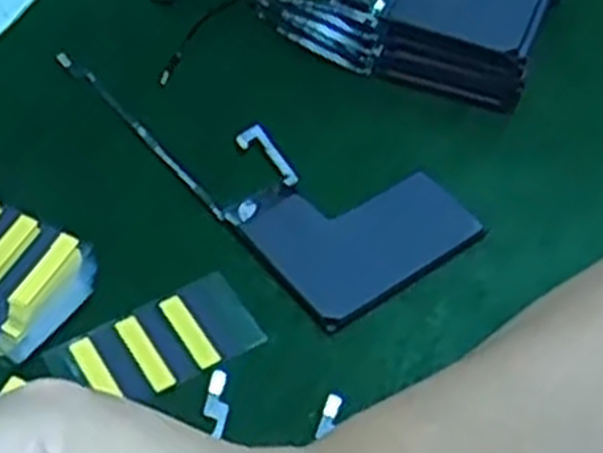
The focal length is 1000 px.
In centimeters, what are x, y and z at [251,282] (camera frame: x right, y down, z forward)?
(-1.8, 2.0, 35.4)

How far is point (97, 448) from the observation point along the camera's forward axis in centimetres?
19.9

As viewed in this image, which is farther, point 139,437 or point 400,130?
point 400,130

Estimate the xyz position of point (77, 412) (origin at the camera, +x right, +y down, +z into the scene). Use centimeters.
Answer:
(-4.5, 3.8, 20.3)

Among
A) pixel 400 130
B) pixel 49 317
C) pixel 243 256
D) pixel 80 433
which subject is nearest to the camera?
pixel 80 433

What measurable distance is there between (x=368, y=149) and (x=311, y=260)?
0.064m

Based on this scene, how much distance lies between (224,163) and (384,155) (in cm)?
6.3

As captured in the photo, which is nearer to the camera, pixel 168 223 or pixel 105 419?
pixel 105 419

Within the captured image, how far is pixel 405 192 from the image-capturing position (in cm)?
38.1

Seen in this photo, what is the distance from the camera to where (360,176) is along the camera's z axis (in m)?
0.384

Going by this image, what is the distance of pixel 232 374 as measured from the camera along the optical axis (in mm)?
328

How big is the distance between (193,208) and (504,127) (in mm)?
140

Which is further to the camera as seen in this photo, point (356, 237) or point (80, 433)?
point (356, 237)

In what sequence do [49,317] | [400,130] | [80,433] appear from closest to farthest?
[80,433]
[49,317]
[400,130]

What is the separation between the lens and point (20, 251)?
0.340m

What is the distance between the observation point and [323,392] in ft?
1.072

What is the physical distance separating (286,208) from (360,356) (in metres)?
0.066

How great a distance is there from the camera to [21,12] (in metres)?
0.438

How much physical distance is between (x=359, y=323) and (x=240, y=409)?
0.052 meters

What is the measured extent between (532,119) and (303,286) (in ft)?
0.465

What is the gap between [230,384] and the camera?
1.067ft

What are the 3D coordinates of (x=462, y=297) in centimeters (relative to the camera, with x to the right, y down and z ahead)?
(5.7, 2.5, 35.8)

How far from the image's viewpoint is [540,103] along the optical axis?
0.433 meters
